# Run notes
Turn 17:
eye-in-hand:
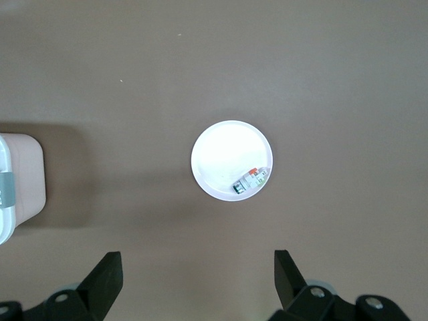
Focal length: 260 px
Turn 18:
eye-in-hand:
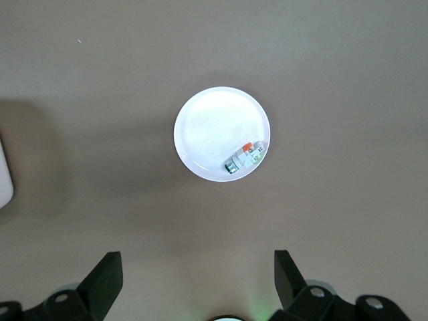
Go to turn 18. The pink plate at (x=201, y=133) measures 7.3 in across.
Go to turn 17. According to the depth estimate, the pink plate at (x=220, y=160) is 23.8 in from the camera.
